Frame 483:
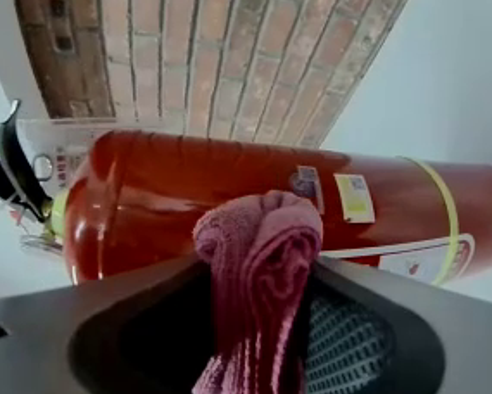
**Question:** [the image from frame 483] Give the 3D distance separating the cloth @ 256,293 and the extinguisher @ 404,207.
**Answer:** Looks like 5.1 inches.

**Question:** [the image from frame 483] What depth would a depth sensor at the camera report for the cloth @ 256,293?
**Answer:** I'd estimate 3.6 inches.

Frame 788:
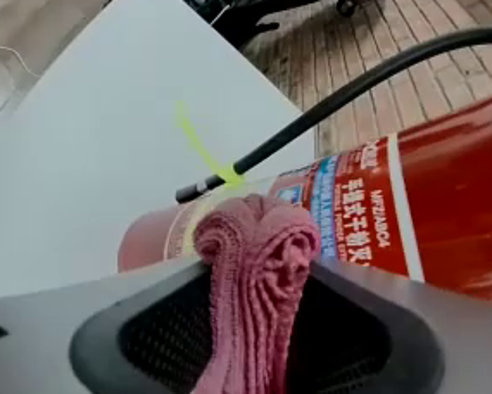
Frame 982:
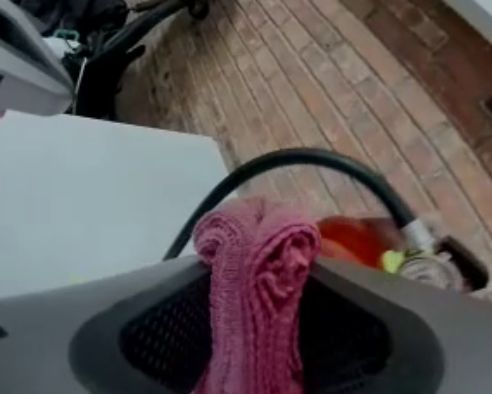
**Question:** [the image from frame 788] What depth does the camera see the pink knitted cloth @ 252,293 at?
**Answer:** 3.5 inches or so.

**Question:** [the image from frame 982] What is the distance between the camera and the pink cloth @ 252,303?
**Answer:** Roughly 3.6 inches from the viewpoint.

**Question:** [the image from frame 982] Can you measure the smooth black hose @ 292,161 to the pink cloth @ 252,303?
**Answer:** About 4.7 inches, straight-line.

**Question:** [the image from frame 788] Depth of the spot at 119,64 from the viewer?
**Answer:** Estimated at 13.1 inches.

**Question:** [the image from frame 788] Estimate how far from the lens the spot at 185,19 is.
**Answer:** I'd estimate 17.1 inches.

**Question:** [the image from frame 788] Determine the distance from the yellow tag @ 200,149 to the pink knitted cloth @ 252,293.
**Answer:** Around 14.3 inches, point to point.

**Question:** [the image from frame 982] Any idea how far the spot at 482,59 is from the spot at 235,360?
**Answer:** I'd say 22.9 inches.

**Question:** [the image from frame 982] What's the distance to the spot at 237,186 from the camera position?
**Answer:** I'd say 8.6 inches.

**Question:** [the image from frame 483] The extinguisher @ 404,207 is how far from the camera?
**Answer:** Its depth is about 6.5 inches.

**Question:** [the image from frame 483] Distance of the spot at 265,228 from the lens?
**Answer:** The spot at 265,228 sits about 3.6 inches away.

